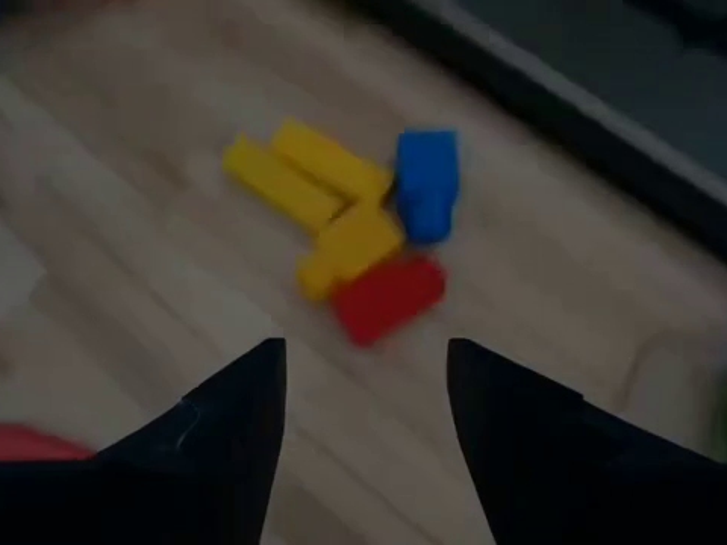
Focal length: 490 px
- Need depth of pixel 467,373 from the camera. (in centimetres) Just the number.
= 9.5
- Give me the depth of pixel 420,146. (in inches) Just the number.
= 10.8
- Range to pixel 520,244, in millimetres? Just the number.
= 298
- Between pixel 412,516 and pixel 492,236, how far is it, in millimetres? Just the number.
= 163
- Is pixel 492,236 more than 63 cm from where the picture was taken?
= nope
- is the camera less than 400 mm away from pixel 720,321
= yep
